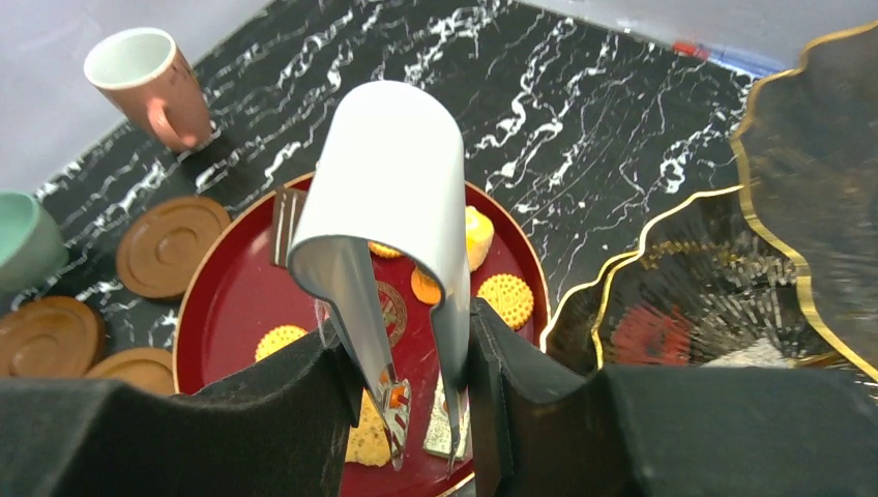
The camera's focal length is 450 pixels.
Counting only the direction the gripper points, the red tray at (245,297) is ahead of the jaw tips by 0.14 meters.
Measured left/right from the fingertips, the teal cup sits 0.34 meters left.
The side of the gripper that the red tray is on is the left.
